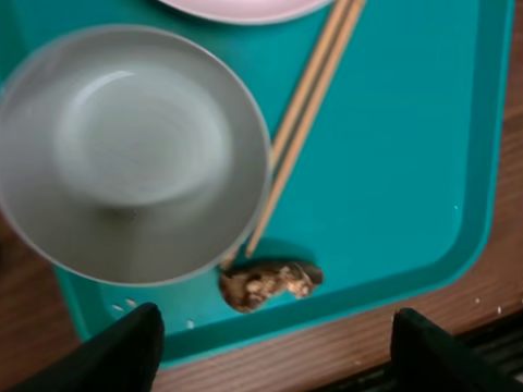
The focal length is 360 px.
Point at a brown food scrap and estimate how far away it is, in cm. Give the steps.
Location: (254, 282)
Opposite edges: (222, 294), (318, 268)
Span in the image = sqrt((318 - 222)^2 + (294 - 268)^2) = 99 px
Actual span ≈ 6.5 cm
Depth = focal length * actual span / span in the image = 360 * 6.5 / 99 = 23.6 cm
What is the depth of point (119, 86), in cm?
18.7
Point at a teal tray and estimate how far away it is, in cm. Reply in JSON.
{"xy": [382, 212], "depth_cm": 26.4}
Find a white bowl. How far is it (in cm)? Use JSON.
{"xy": [129, 174], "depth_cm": 20.3}
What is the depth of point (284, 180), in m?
0.231
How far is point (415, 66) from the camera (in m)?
0.236
